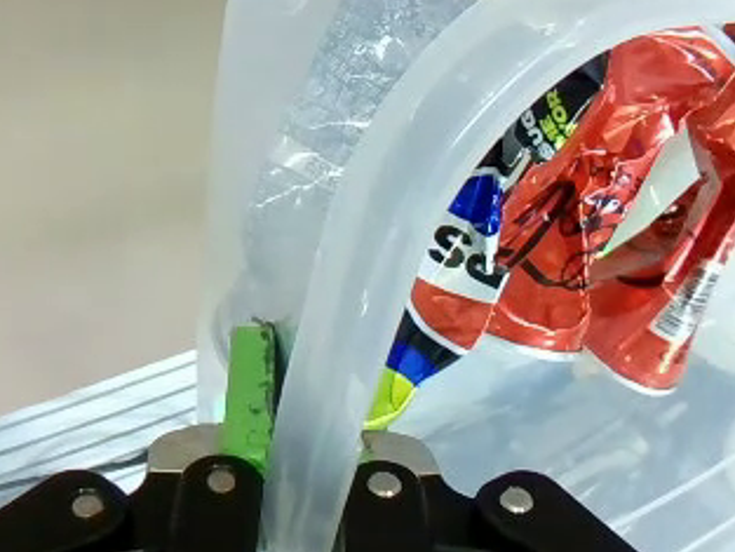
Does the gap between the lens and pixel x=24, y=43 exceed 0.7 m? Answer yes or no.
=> No
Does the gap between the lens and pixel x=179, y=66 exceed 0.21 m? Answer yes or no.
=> Yes
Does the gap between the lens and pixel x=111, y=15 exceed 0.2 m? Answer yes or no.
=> Yes
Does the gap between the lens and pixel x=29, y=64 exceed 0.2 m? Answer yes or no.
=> Yes
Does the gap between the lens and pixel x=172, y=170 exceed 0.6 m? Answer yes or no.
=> No
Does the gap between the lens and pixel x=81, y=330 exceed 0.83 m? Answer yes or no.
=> No
